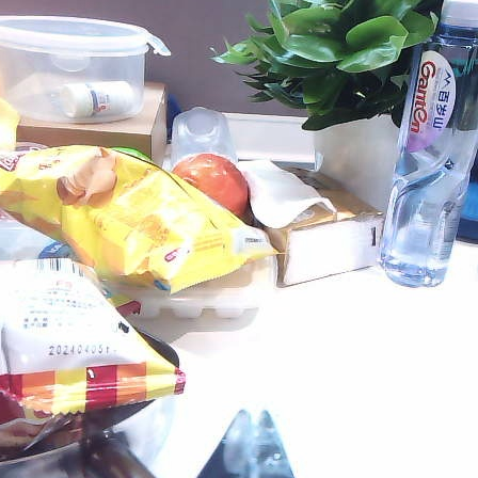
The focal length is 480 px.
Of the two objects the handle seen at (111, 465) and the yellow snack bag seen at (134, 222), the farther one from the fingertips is the yellow snack bag.
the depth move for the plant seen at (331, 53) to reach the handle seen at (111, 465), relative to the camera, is closer
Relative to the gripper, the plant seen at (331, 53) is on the right.
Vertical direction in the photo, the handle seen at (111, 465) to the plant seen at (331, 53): up.
